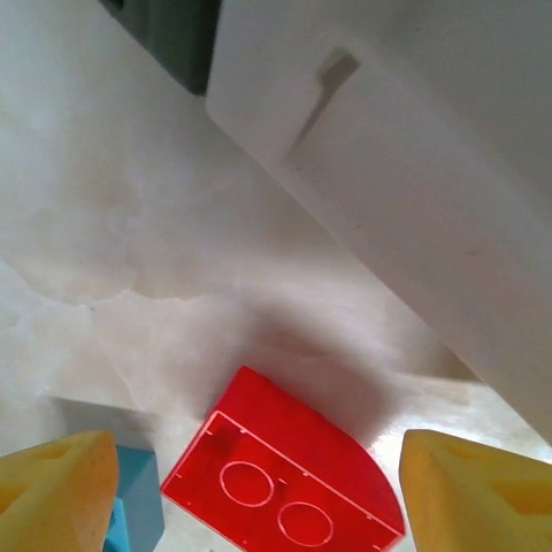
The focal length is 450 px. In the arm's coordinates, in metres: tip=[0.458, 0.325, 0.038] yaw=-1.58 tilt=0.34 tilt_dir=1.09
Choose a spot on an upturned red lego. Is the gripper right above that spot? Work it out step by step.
Upturned red lego: at (314, 466)
Going straight down, the gripper lands at: (272, 423)
Gap right in the image ≈ 0.010 m
Gap up in the image ≈ -0.008 m
Image right, in the arm's axes = (cos(yaw), sin(yaw)) = (cos(-1.58), sin(-1.58)) = (-0.009, -1.000)
Image up, in the arm's axes = (-sin(yaw), cos(yaw)) = (1.000, -0.009)
Move = gap right * image right + gap up * image up = 0.010 * (-0.009, -1.000) + (-0.008) * (1.000, -0.009) = (-0.008, -0.010) m
Goal = tip + move = (0.458, 0.325) + (-0.008, -0.010) = (0.450, 0.315) m
Distance to move = sqrt((-0.008)^2 + (-0.010)^2) = 0.013 m
Lined up (within 0.02 m)? 0.013 < 0.02, so yes
